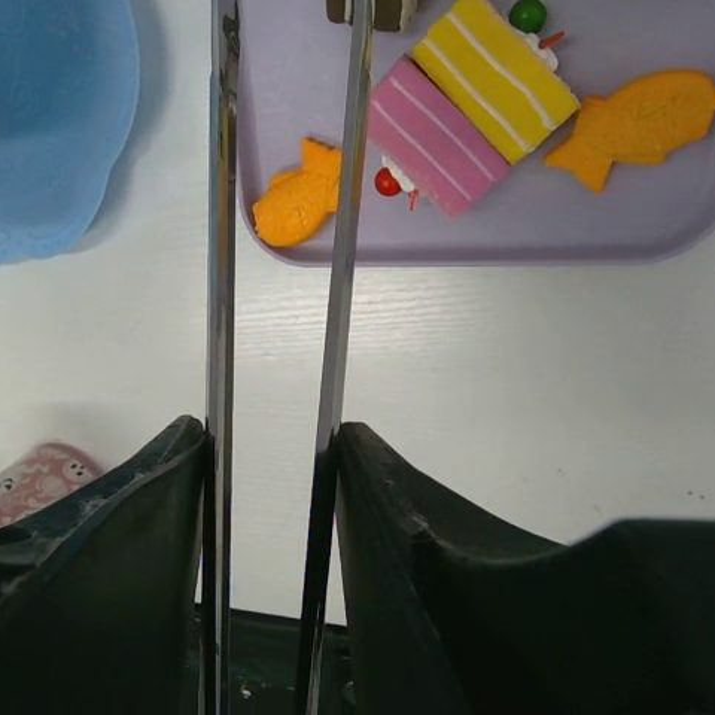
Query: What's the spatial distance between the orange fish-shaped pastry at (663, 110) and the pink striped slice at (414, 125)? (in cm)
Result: 10 cm
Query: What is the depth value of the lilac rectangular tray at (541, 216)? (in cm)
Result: 27 cm
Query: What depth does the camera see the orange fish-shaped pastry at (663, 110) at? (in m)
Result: 0.23 m
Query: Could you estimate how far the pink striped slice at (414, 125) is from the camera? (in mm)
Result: 246 mm
